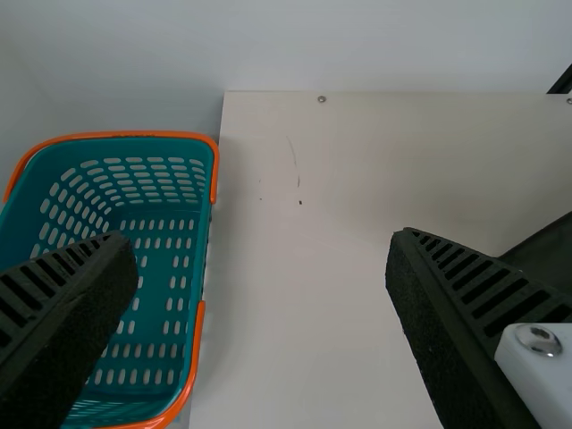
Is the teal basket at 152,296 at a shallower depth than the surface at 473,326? no
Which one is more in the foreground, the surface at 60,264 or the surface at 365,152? surface at 60,264
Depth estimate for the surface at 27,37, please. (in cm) 51.7
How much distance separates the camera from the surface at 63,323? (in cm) 7.5
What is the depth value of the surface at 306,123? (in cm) 57.2
